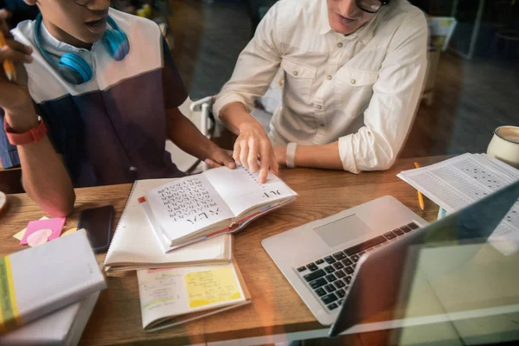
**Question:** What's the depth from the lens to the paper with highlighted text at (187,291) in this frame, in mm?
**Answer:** 927 mm

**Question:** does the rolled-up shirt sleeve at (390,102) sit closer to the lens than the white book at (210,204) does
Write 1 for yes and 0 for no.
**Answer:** 0

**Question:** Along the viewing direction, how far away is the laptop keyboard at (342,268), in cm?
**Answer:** 98.3 cm

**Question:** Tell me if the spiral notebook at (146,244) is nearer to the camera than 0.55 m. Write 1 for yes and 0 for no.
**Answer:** 0

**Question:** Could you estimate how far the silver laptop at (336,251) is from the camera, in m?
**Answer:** 1.021 m

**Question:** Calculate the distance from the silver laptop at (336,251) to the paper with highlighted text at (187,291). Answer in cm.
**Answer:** 29.2 cm

